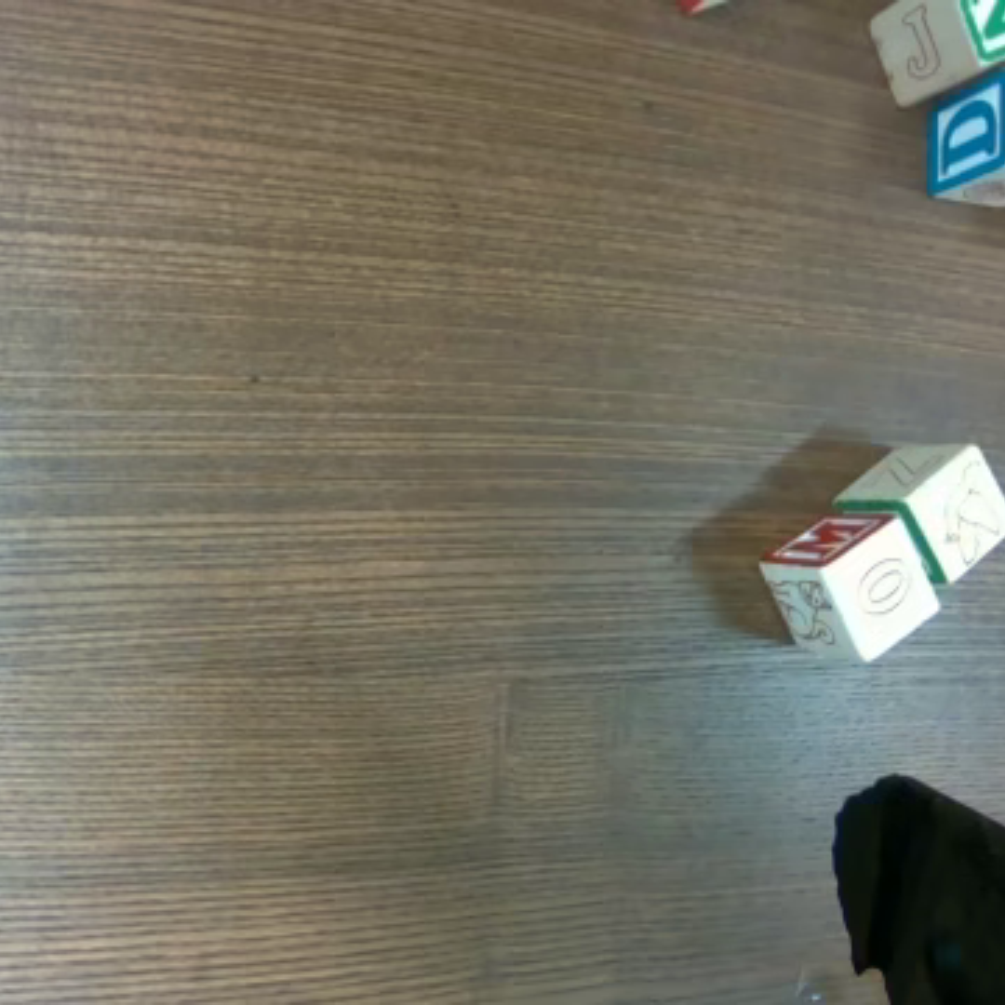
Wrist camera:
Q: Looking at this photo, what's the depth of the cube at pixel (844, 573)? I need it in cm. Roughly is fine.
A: The depth is 24 cm.
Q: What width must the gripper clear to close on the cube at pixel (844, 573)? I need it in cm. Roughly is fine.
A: roughly 4 cm
